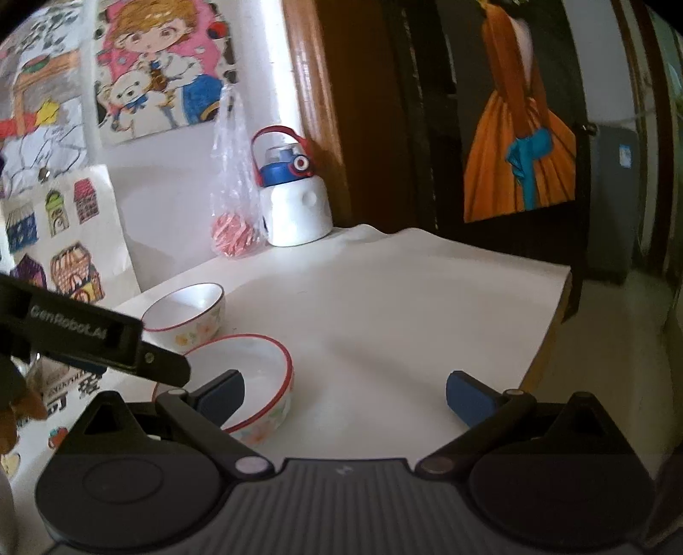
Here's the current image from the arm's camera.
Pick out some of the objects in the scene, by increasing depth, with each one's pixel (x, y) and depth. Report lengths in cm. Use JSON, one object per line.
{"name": "white floral bowl", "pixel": [265, 366], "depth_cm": 20.4}
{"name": "white floral bowl", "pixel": [184, 319], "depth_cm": 30.3}
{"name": "white water bottle", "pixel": [295, 205], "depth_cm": 46.3}
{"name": "clear plastic bag", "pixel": [237, 229], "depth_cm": 46.4}
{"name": "dark wooden door", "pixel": [447, 80], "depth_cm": 59.7}
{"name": "orange dress painting", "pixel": [521, 157], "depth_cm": 75.8}

